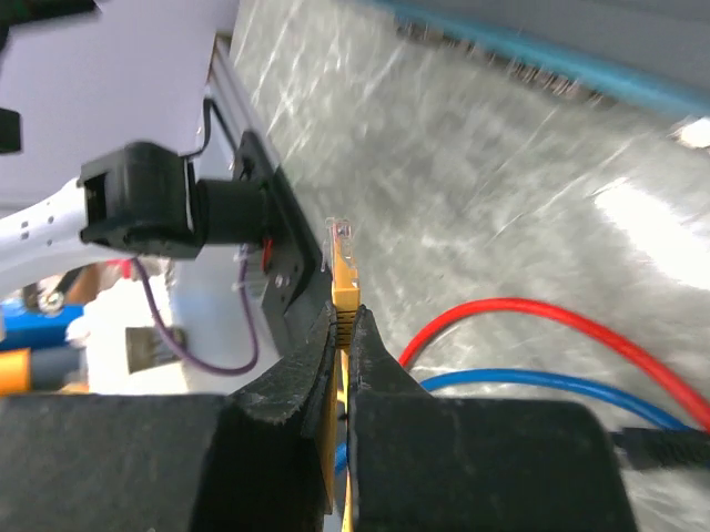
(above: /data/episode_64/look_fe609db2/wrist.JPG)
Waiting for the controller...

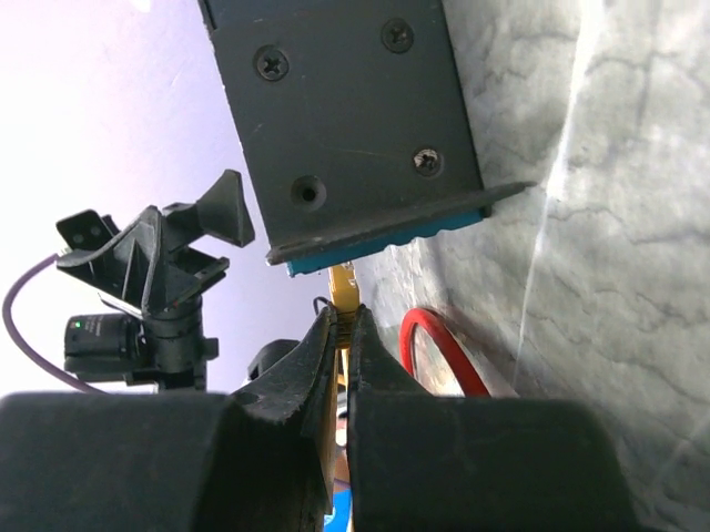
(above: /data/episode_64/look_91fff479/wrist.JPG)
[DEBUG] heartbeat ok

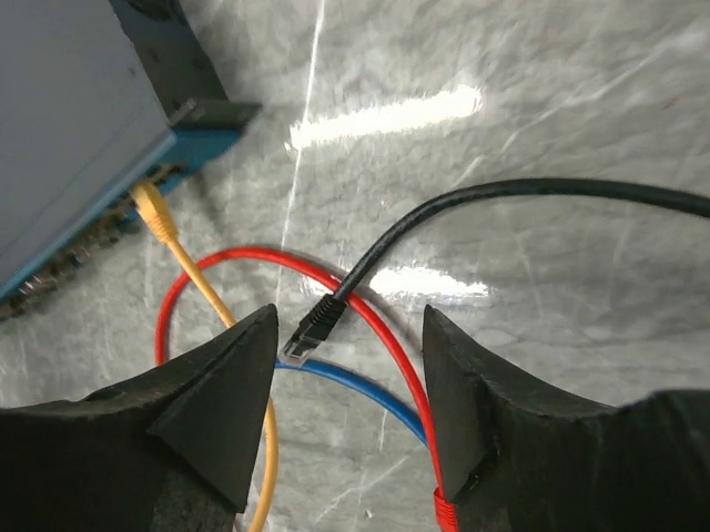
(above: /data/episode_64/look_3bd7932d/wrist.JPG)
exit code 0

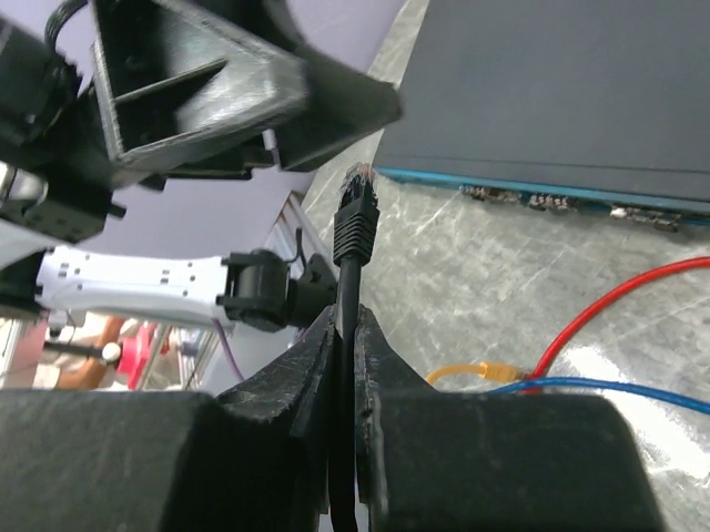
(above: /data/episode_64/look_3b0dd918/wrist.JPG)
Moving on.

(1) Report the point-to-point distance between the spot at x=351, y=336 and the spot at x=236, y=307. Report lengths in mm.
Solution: Approximately 386 mm
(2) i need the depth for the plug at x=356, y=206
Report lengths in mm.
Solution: Approximately 144 mm
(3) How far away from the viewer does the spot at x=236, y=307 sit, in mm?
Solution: Approximately 481 mm
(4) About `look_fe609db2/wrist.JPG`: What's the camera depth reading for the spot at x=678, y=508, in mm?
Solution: Approximately 145 mm
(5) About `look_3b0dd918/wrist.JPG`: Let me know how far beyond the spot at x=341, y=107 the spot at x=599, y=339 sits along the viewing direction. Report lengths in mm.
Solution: Approximately 112 mm
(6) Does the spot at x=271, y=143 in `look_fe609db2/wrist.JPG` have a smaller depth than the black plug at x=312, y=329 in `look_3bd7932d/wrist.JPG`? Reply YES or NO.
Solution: NO
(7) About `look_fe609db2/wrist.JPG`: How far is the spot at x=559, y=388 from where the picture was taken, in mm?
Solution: Approximately 176 mm
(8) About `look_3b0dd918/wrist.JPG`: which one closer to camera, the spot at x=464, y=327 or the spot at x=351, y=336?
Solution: The spot at x=351, y=336
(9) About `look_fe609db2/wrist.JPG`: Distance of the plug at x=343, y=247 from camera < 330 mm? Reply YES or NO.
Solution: YES
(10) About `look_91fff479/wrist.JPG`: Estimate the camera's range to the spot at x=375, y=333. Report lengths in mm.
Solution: Approximately 118 mm
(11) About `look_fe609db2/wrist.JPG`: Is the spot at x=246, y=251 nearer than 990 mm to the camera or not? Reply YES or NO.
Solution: YES
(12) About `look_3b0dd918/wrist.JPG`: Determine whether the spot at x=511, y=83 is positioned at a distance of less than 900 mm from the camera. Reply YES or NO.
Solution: YES
